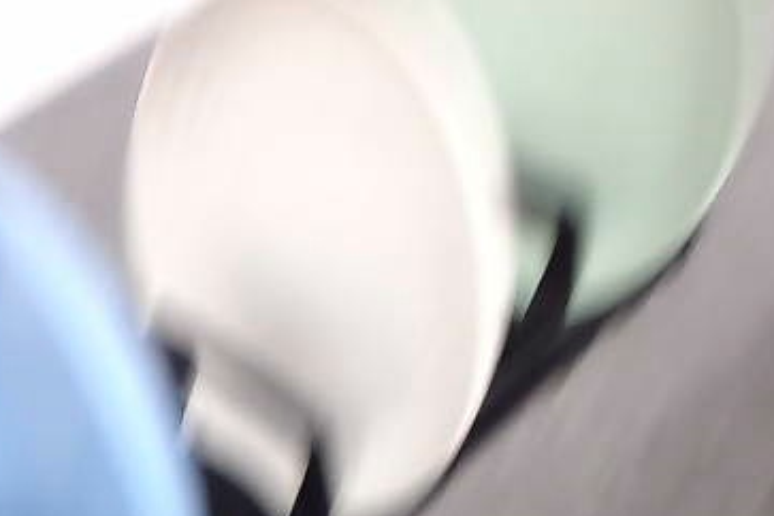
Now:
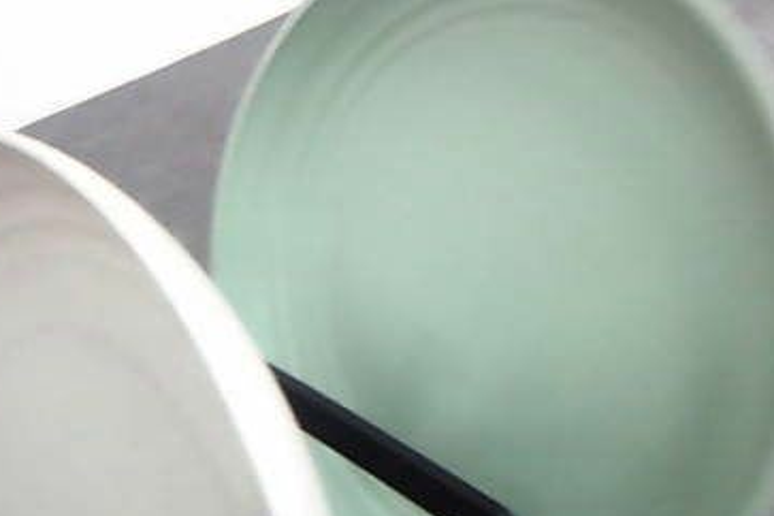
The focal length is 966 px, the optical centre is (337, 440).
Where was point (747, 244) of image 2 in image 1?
[699, 25]
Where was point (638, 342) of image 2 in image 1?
[641, 104]
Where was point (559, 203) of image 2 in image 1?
[585, 20]
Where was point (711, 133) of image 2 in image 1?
out of view
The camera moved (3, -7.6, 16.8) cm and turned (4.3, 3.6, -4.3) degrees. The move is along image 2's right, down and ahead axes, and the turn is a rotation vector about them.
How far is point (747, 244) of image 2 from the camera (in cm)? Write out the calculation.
Match in image 1: (699, 25)
Lens distortion: small
Corrected for the turn = (699, 25) rotated by (-4.3, -3.6, 4.3) degrees = (648, 141)
Shift in y = 141 - 244 = -103 px
Pixels from centre = 141 - 440 = -299 px
Depth = (focal length * move down - pixels from centre * move ahead) / shift = (966 * (-7.6) - (-299) * 16.8) / (-103) = (-7341.6 - (-5023.2)) / (-103) = -2318.4 / (-103) = 22.5 cm
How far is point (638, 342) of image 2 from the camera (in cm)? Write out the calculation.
Match in image 1: (641, 104)
Lens distortion: small
Corrected for the turn = (641, 104) rotated by (-4.3, -3.6, 4.3) degrees = (590, 209)
Shift in y = 209 - 342 = -133 px
Pixels from centre = 209 - 440 = -231 px
Depth = (focal length * move down - pixels from centre * move ahead) / shift = (966 * (-7.6) - (-231) * 16.8) / (-133) = (-7341.6 - (-3880.8)) / (-133) = -3460.8 / (-133) = 26.0 cm
